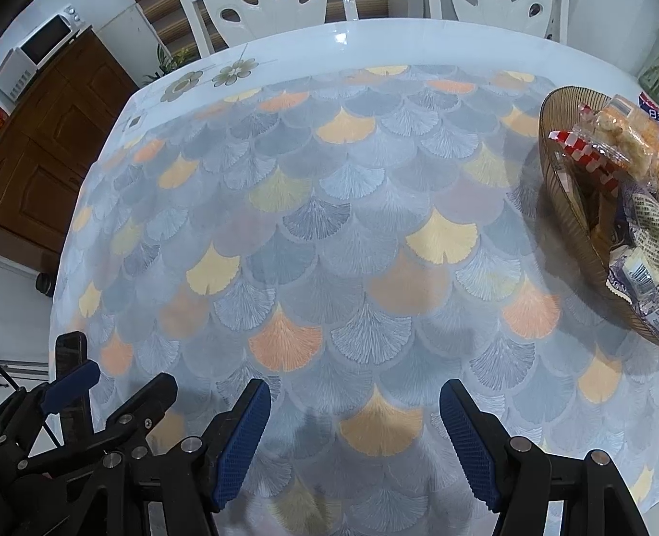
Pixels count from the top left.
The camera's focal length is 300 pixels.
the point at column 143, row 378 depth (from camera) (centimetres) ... 22.2
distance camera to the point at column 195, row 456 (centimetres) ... 6.5
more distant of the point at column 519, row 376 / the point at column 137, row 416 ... point at column 519, row 376
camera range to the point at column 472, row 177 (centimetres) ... 22.9
